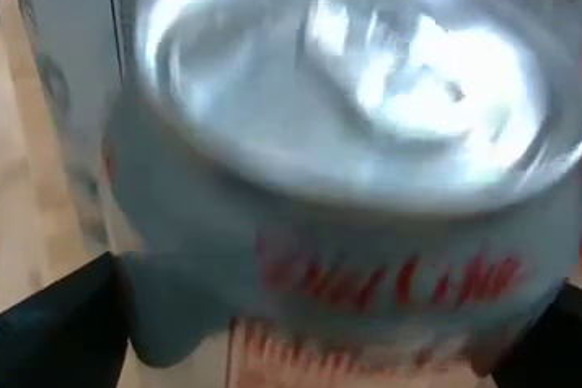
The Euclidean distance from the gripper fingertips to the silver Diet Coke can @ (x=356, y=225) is 54 millimetres.
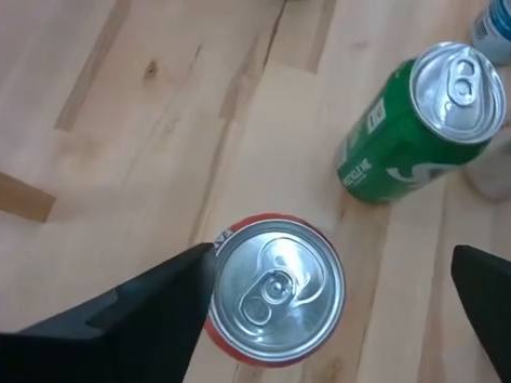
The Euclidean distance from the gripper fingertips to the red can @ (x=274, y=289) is 37 millimetres.
